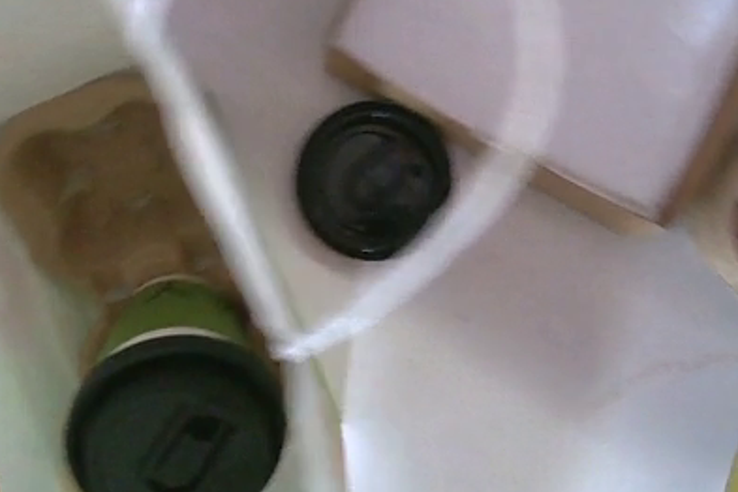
If the brown moulded pulp tray @ x=92, y=181 were pushed to the right in the image, would it end up nearer the photo's centre? Format: JSON
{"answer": "yes"}
Picture a shutter sliding up over the image from the bottom. Which gets covered first: the round black plastic lid @ x=175, y=434 or the loose round black lid @ x=374, y=177? Format: JSON
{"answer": "the round black plastic lid"}
Raising the minimum range of a depth filter until one of the round black plastic lid @ x=175, y=434 or the loose round black lid @ x=374, y=177 is dropped, which goes first? Format: JSON
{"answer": "the round black plastic lid"}
Suppose someone insists the round black plastic lid @ x=175, y=434 is not farther from the camera than the loose round black lid @ x=374, y=177. Are they right or wrong? Format: JSON
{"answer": "right"}
If the round black plastic lid @ x=175, y=434 were moved farther out on its current side of the gripper, which way would it go in the image, left or right? Format: JSON
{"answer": "left"}
To make the loose round black lid @ x=374, y=177 bump the round black plastic lid @ x=175, y=434 by a sideways shove, should the shove go rightward or leftward, as the camera sees it? Format: JSON
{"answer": "leftward"}
